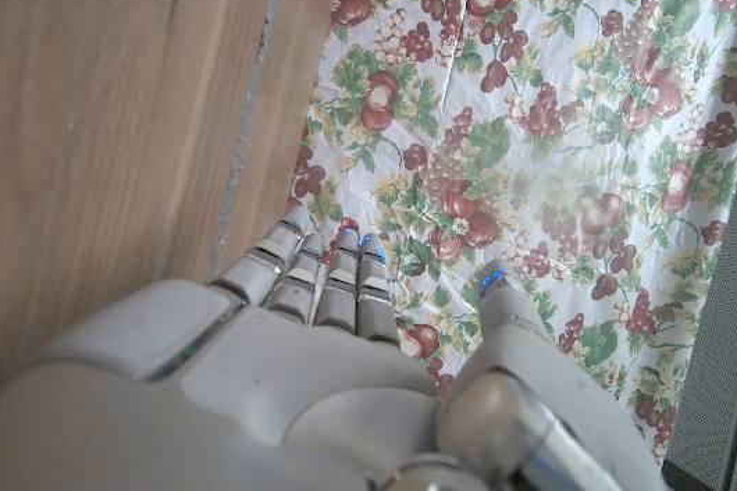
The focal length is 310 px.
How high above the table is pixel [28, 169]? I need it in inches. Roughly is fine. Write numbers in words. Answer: zero inches
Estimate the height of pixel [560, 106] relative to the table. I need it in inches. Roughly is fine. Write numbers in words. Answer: seventeen inches
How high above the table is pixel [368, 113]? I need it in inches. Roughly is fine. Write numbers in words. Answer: four inches
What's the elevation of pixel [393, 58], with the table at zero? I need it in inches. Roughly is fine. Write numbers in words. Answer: five inches
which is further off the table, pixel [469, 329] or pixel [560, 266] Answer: pixel [560, 266]
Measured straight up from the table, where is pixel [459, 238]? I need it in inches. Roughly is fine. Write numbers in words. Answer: twelve inches
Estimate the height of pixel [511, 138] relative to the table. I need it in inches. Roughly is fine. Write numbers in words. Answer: fourteen inches
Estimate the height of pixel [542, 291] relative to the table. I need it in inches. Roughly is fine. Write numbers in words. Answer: nineteen inches
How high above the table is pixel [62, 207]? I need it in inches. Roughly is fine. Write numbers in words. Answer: zero inches
